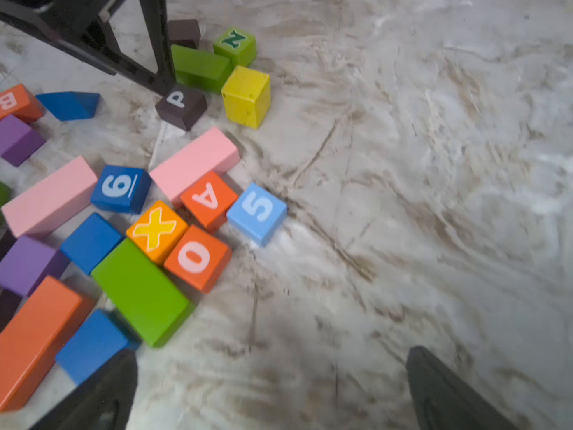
Input: How far apart are the jaw tips and the long green block at (145, 296) (centimeters)?
Output: about 10 centimeters
Input: So is the plain yellow cube left of the fingers, or right of them?
Output: left
Input: camera view, up or down, to get the fingers pointed at the plain yellow cube
Output: up
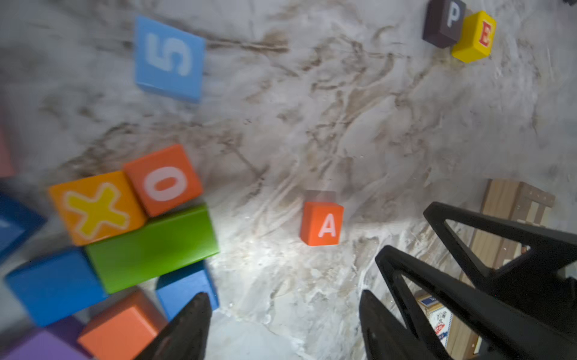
Input: How far apart are the jaw tips and the light-blue block at (169, 54) (centimeters)?
Output: about 13 centimeters
Input: So is the dark brown block at (445, 11) left of the fingers, or right of them?
Output: right
Input: camera view, up or down, to get the fingers pointed at the dark brown block at (445, 11)
Output: up
